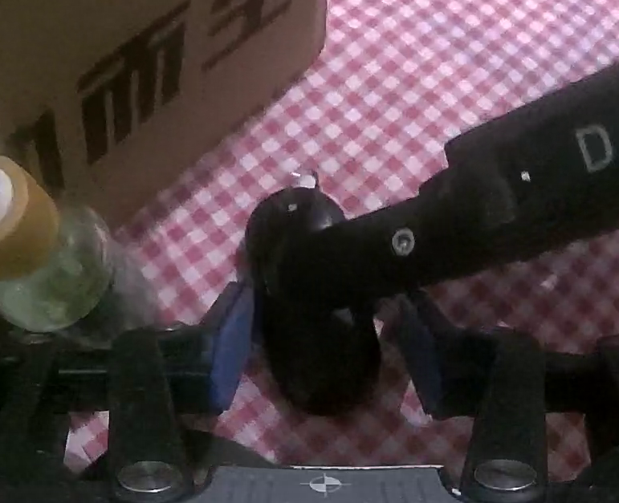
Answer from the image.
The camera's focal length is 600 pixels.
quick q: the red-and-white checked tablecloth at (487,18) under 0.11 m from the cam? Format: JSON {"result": false}
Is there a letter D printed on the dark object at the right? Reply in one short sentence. Yes, a pale letter D is visible on it.
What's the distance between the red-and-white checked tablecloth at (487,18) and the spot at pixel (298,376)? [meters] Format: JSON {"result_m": 0.148}
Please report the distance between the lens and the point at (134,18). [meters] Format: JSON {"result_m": 0.115}
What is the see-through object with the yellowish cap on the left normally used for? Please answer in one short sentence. It looks like a bottle, which is normally used for holding liquid.
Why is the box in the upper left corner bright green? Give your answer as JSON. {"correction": "The box in the upper left corner is not bright green; it is brown with dark markings."}
